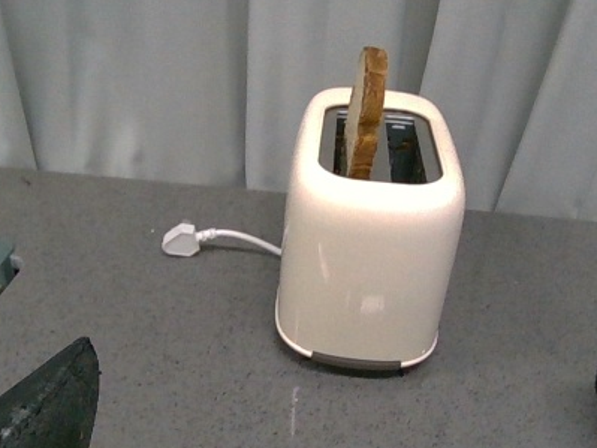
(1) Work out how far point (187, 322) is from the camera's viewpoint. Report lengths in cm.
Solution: 52.4
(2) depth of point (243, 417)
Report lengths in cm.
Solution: 44.0
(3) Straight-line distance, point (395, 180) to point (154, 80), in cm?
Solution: 33.6
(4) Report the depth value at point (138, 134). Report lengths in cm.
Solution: 73.3
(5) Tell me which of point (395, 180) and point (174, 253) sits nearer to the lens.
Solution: point (395, 180)
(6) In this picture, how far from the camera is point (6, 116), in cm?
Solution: 72.3
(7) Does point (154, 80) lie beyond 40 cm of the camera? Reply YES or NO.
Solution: YES
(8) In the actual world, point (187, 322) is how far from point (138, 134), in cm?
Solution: 30.3
